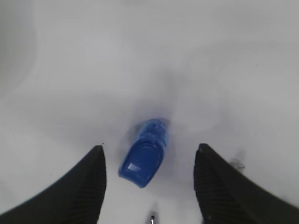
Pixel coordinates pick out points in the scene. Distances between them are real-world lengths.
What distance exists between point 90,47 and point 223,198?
118 millimetres

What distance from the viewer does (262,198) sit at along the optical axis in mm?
72

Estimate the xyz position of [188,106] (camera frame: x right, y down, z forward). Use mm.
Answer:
(25, 2, 153)

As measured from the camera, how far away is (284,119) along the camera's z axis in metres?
0.148

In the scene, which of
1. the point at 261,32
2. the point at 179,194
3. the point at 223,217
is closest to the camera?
the point at 223,217

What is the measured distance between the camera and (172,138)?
0.520ft

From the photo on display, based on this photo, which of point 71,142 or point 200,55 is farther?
point 71,142

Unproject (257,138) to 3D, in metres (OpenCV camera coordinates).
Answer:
(0.071, 0.023, 0.152)

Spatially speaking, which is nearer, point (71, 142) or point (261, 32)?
point (261, 32)

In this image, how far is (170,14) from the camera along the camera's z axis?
0.141 meters

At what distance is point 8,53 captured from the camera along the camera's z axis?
15.9 cm

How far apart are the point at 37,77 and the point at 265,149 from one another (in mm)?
162

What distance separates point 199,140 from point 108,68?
79 millimetres

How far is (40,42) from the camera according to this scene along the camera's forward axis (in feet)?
0.505

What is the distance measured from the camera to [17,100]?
165mm

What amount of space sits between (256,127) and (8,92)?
6.78 inches

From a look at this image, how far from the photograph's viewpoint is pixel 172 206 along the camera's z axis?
6.68 inches

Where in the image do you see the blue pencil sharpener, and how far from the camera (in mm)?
(145,152), 125 mm
